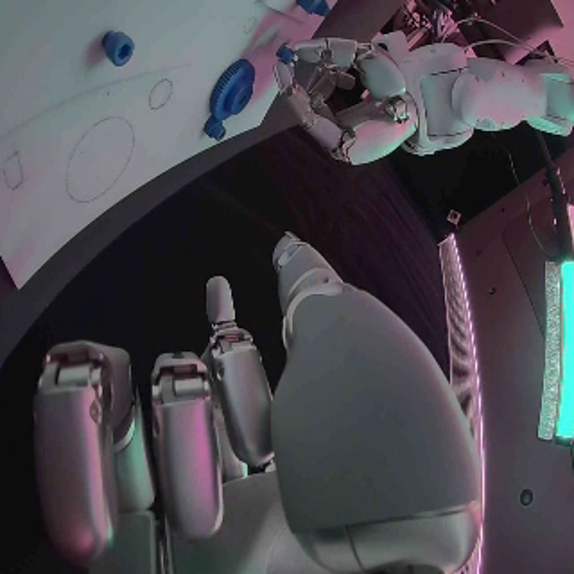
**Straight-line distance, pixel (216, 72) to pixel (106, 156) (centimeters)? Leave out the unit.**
11.8

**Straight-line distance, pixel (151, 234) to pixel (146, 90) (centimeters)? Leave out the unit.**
18.3

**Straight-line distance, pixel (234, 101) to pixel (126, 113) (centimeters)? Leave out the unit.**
12.0

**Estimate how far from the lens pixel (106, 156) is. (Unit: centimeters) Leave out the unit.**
15.5

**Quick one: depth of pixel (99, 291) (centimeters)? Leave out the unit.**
23.6

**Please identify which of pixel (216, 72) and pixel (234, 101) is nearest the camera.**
pixel (216, 72)

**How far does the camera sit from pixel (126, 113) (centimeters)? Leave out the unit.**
14.5

